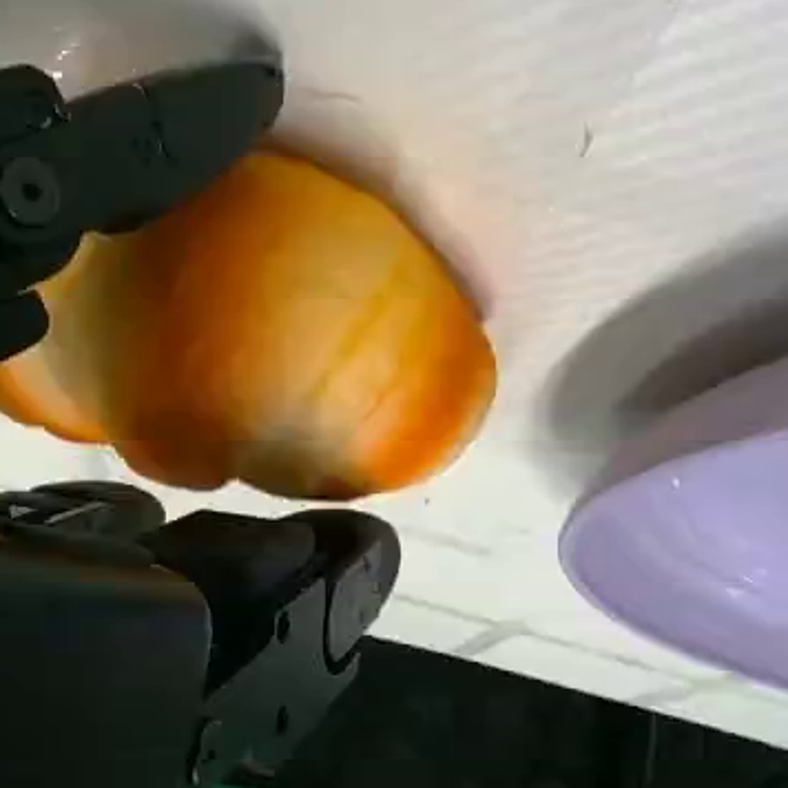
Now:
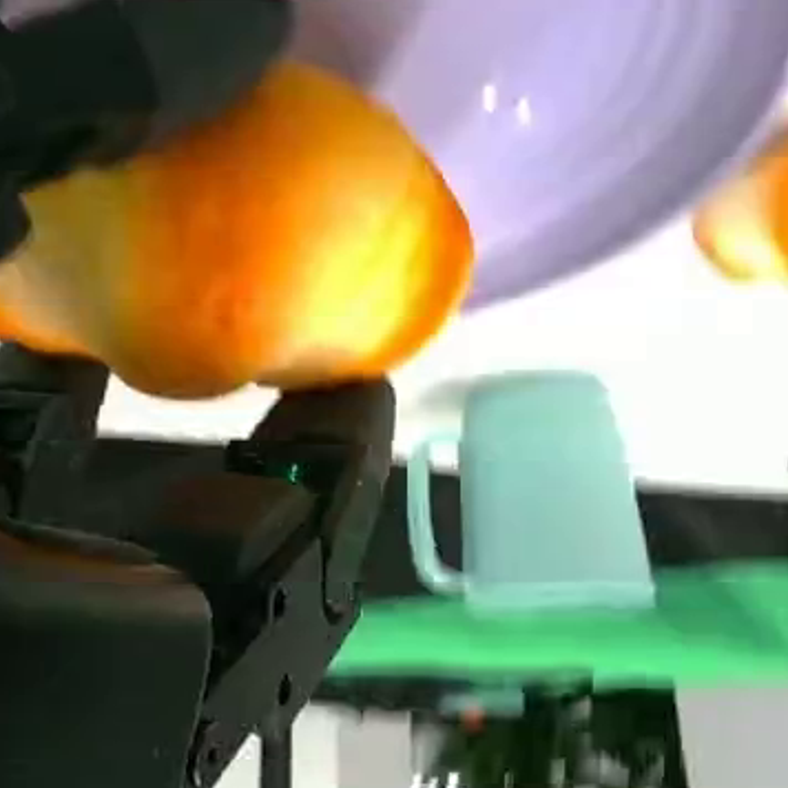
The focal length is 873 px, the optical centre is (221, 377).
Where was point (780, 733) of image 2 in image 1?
out of view
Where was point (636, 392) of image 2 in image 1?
out of view
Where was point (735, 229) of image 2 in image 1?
out of view
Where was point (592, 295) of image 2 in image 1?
out of view
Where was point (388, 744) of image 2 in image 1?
out of view
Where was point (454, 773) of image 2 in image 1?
out of view
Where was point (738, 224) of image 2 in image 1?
out of view
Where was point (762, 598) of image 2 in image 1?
out of view
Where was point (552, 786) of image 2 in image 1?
out of view
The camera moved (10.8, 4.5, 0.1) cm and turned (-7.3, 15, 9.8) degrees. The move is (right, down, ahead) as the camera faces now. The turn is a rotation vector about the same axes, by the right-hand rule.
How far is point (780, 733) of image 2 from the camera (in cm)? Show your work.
Same point in image 1: out of view, so can't triangulate
Estimated depth ≈ 203.0 cm
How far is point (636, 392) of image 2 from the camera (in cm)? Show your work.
Same point in image 1: out of view, so can't triangulate
Estimated depth ≈ 39.8 cm
